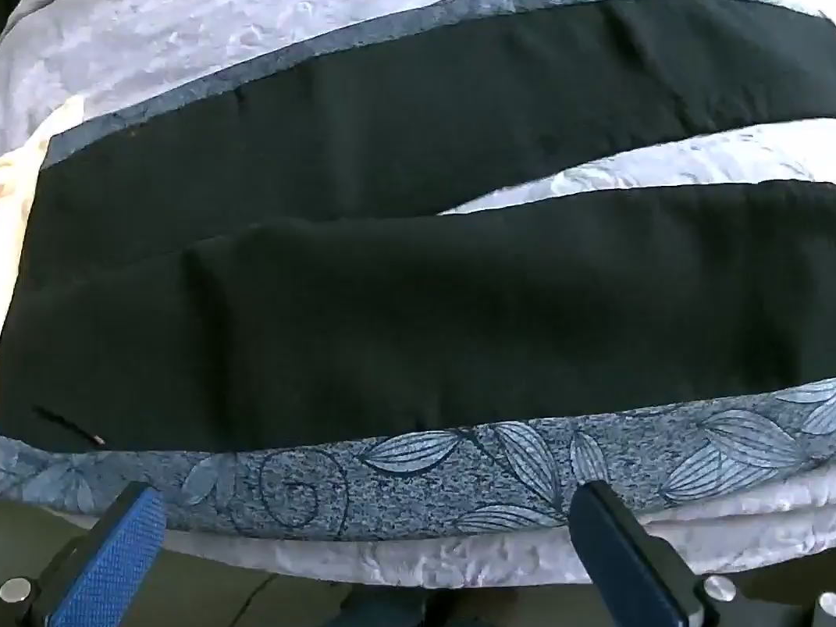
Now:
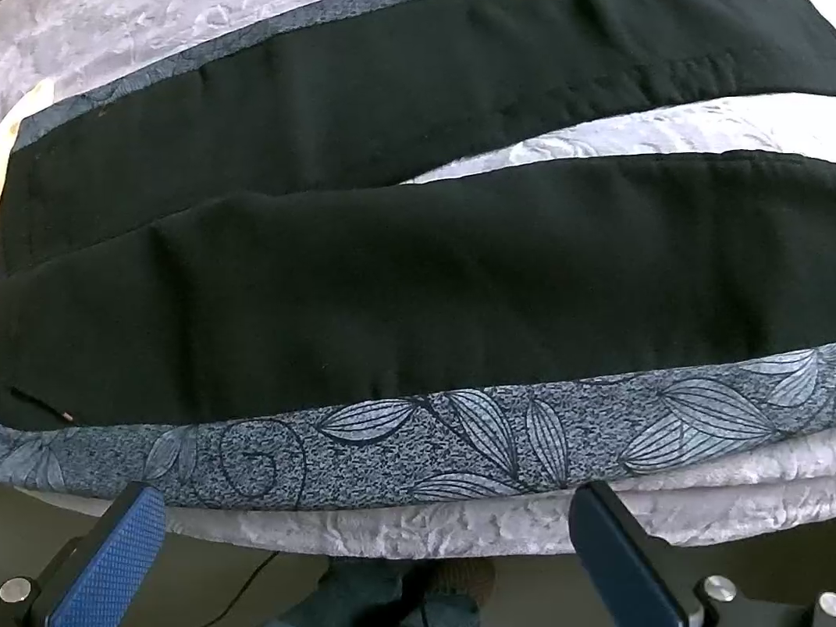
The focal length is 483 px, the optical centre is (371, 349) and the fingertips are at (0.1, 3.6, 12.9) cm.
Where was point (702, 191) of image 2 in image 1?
[738, 222]
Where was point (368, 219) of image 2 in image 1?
[408, 249]
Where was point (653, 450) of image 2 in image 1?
[692, 480]
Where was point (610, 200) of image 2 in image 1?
[648, 231]
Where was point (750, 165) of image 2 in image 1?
[785, 195]
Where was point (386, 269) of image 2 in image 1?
[427, 300]
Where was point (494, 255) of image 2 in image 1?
[533, 288]
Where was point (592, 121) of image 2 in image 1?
[631, 150]
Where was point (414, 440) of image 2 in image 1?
[458, 472]
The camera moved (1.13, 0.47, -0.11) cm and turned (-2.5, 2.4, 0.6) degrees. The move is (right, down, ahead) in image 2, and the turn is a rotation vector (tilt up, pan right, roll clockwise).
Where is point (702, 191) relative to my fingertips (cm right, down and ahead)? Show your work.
In image 1: (738, 222)
Lens distortion: too large to triangulate
Depth ≈ 20.3 cm
Right of the camera ≈ 17.7 cm
Down from the camera ≈ -8.4 cm
From the fingertips = (right, down, depth) - fingertips = (17.7, -8.4, 20.3) - (0.1, 3.6, 12.9) = (17.6, -12.0, 7.4) cm
Between the fingers? no
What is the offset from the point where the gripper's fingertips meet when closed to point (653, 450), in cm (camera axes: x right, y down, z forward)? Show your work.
In image 1: (692, 480)
Lens distortion: too large to triangulate
Depth ≈ 19.2 cm
Right of the camera ≈ 13.0 cm
Down from the camera ≈ 4.7 cm
From the fingertips = (right, down, depth) - fingertips = (13.0, 4.7, 19.2) - (0.1, 3.6, 12.9) = (12.9, 1.1, 6.3) cm
Between the fingers? no
